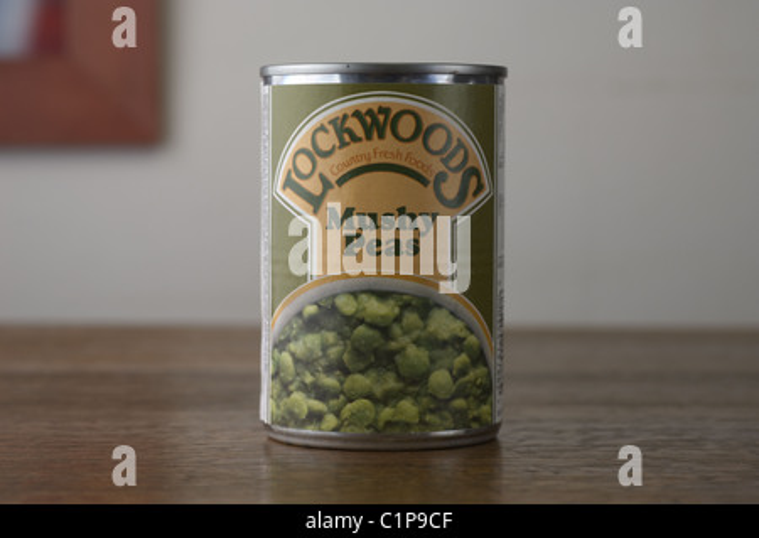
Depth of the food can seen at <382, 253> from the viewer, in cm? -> 52.0
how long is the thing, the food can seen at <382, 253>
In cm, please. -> 11.4
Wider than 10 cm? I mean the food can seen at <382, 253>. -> no
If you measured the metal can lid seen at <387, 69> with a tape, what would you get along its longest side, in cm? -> 7.2
